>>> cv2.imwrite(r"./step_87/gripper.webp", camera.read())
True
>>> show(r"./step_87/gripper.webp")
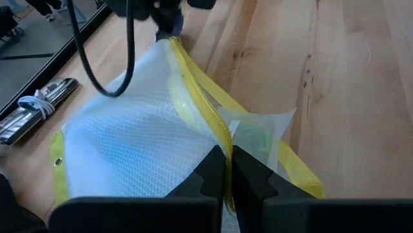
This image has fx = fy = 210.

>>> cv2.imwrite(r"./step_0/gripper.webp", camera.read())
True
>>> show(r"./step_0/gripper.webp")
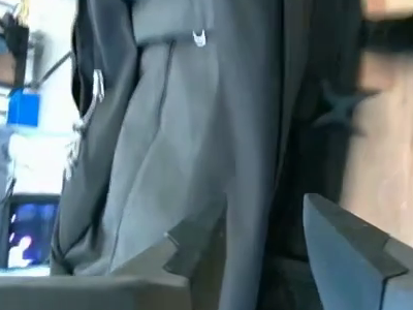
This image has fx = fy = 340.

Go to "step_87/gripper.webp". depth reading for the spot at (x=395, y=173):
17 centimetres
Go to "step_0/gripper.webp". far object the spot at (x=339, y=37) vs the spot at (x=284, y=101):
The spot at (x=339, y=37)
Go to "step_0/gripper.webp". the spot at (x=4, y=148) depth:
239 centimetres
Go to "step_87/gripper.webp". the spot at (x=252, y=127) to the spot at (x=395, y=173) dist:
12 centimetres
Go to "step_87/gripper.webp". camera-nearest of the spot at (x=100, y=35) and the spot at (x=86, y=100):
The spot at (x=86, y=100)
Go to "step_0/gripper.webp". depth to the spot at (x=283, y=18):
18 centimetres
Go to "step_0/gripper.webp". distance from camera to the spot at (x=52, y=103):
341 centimetres
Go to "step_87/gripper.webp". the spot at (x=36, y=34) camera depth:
315 centimetres
